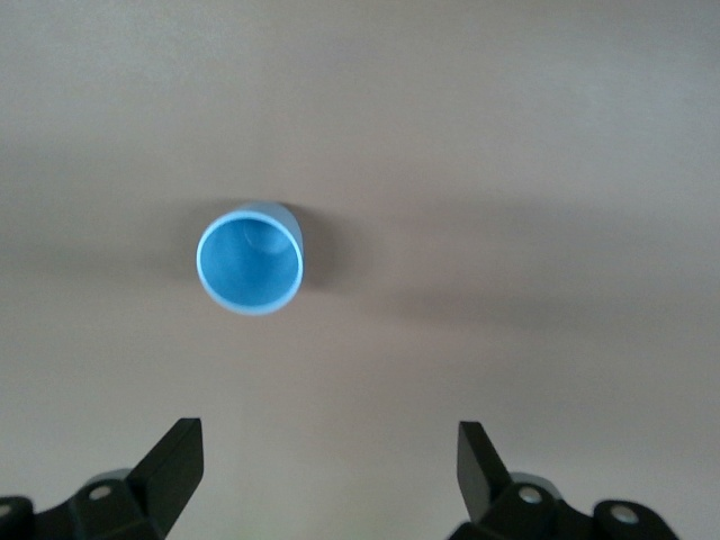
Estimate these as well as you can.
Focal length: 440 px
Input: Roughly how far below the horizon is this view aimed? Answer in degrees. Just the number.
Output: 70
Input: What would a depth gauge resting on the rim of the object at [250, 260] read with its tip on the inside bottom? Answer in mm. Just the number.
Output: 101
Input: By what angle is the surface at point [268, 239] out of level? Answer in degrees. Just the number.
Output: 2
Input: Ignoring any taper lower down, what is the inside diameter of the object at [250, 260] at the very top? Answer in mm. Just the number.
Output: 73
